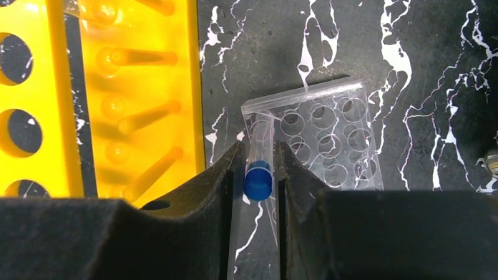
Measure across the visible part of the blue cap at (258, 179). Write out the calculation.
True span ≈ 1.3 cm
Opposite edges: (258, 167), (258, 200)
Span in pixels = 200 − 167 = 33 px
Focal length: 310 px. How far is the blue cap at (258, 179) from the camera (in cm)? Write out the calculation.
Distance from the camera = focal length × true span / span in pixels = 310 × 1.3 / 33 = 12.2 cm
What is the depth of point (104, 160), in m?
0.215
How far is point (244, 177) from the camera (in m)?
0.139
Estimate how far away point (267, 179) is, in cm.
12.9
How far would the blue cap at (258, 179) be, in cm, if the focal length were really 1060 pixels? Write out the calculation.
Distance from the camera = focal length × true span / span in pixels = 1060 × 1.3 / 33 = 41.8 cm
